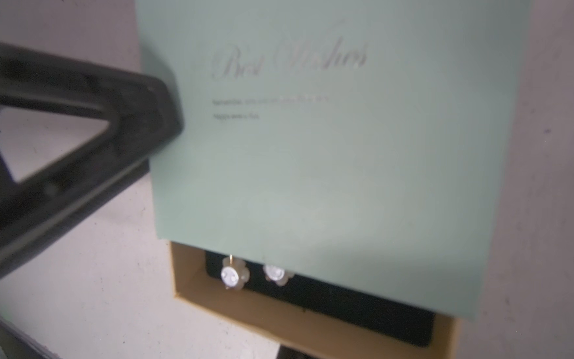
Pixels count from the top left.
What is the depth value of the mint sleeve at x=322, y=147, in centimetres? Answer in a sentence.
The estimated depth of the mint sleeve at x=322, y=147 from the camera is 6 centimetres.

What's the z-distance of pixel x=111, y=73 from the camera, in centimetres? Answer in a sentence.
Pixel x=111, y=73 has a depth from the camera of 6 centimetres.

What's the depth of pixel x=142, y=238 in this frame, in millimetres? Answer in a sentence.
Seen from the camera, pixel x=142, y=238 lies at a depth of 128 millimetres.

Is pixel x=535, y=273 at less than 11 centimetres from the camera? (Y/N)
Y

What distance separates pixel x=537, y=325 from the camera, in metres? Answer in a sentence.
The camera is separated from pixel x=537, y=325 by 0.07 metres.

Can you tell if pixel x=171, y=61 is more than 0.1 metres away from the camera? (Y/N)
N

